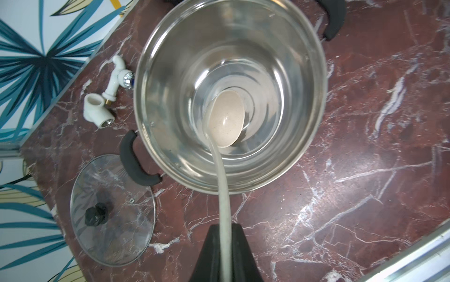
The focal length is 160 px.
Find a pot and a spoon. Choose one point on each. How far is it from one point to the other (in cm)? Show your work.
Pot: at (319, 98), depth ≈ 18.7 cm
Spoon: at (225, 119), depth ≈ 26.0 cm
Difference across the image ≈ 11.2 cm
Depth difference = 26.0 − 18.7 = 7.3 cm
Distance = √(difference across the image² + depth difference²) = √(11.2² + 7.3²) = 13.4 cm
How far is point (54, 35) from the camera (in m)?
0.355
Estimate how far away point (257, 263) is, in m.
0.307
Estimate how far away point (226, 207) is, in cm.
9.7
